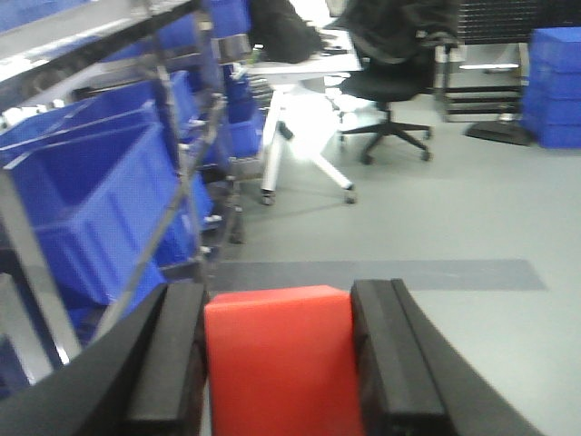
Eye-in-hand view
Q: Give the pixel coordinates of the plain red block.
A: (277,363)
